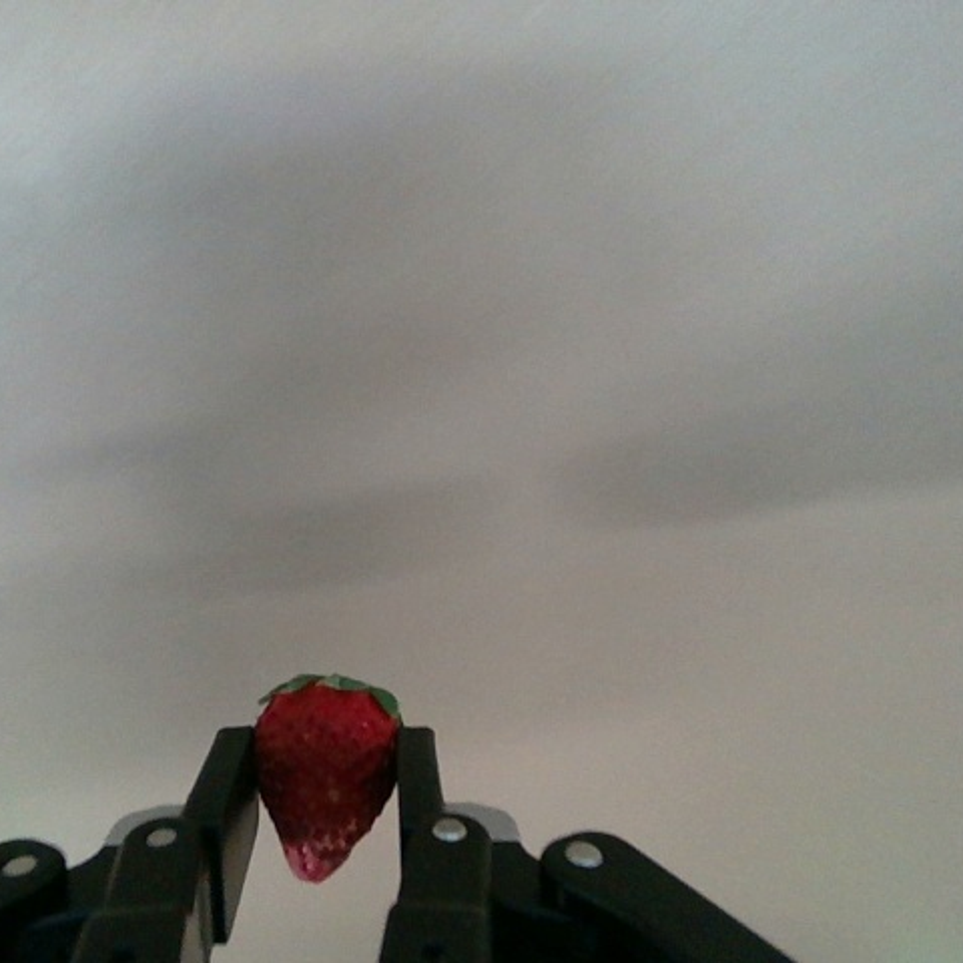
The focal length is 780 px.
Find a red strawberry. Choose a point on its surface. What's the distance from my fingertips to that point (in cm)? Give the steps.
Where the fingertips would meet: at (325, 767), depth: about 16.4 cm
Red strawberry: at (324, 727), depth: about 14.8 cm
Forward = object depth - fingertip depth = 14.8 - 16.4 = -1.6 cm
Right of the fingertips: about 0.1 cm
Down from the fingertips: about -1.3 cm
Straight-line distance = sqrt(forward^2 + right^2 + down^2) = sqrt((-1.6)^2 + 0.1^2 + (-1.3)^2) = 2.1 cm
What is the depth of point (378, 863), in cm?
35.2
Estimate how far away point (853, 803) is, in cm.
29.1
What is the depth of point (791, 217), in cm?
19.5
